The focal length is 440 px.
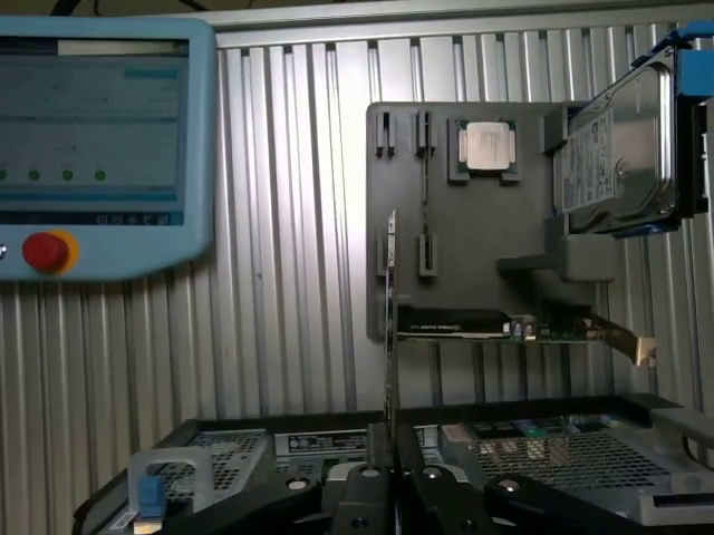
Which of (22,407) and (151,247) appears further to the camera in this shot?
(22,407)

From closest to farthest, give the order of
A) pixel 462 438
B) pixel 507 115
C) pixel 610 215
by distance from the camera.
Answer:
pixel 610 215 < pixel 462 438 < pixel 507 115

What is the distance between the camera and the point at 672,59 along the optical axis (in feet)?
0.82

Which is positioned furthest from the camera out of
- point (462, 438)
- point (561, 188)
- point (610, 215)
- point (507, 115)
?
point (507, 115)

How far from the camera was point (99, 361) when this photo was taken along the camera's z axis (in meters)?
0.40

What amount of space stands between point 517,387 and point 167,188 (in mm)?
356

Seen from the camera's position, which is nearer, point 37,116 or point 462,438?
point 462,438

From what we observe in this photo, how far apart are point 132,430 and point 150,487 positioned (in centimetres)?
18.6

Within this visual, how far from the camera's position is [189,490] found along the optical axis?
0.28 m

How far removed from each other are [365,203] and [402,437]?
0.29m

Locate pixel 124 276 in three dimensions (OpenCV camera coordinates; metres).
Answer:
(-0.194, 0.004, 0.366)

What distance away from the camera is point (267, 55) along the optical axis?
41.1 centimetres

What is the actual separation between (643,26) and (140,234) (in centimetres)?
49.4

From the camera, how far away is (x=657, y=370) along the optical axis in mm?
402

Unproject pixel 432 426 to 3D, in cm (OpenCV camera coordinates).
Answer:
(6.7, 13.5, 38.4)

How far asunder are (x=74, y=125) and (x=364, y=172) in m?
0.26

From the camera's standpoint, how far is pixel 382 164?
0.40m

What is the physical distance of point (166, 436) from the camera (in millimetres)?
366

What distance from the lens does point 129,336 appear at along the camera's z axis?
1.323ft

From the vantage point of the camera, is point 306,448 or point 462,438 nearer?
point 462,438

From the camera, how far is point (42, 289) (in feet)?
1.33

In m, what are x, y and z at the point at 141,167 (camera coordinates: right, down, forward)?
(-0.184, -0.090, 0.373)
